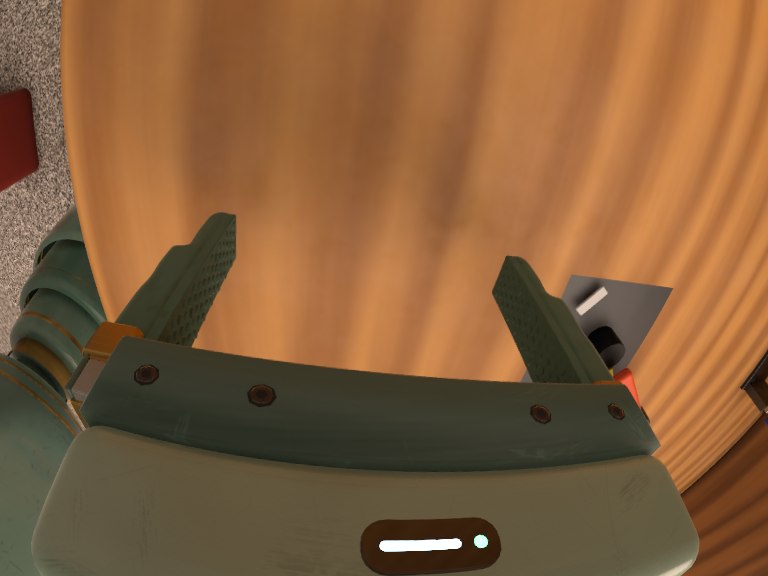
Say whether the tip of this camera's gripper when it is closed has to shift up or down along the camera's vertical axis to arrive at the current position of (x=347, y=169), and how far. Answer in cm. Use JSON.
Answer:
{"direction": "up", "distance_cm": 3.8}

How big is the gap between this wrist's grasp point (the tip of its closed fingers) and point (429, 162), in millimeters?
49

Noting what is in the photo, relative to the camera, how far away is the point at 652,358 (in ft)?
0.82

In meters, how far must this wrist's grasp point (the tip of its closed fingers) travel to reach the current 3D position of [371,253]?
0.03

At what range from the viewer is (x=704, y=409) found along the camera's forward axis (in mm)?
318

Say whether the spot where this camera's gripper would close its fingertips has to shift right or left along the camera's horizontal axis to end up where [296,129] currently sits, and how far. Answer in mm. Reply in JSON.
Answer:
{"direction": "left", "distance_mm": 32}

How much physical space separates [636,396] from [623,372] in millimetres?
32

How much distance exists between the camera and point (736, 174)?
0.530 feet

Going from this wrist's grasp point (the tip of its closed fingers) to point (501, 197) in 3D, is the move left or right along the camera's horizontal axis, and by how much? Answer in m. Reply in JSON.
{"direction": "right", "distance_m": 0.060}

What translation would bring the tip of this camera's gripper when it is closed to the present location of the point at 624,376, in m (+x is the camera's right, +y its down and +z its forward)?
(0.154, 0.068, 0.047)

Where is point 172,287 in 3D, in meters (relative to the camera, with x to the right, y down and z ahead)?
(-0.058, 0.000, 0.093)

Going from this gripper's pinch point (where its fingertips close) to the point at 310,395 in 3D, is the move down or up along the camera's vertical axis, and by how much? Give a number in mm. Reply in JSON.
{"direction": "down", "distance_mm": 31}

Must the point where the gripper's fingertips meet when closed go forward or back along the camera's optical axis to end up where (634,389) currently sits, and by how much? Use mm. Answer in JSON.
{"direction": "forward", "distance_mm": 54}

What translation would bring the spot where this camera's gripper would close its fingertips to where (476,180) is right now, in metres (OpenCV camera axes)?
(0.047, -0.036, 0.013)

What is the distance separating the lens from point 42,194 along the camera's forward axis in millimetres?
922

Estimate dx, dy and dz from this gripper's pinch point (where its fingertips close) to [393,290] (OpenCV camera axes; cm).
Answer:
(1.0, 1.5, 4.5)

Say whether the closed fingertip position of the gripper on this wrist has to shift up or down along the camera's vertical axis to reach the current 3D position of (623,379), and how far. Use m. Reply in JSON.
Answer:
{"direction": "down", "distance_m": 0.070}

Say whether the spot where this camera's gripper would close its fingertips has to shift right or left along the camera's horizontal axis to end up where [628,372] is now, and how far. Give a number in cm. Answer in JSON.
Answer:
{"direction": "right", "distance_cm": 15.7}
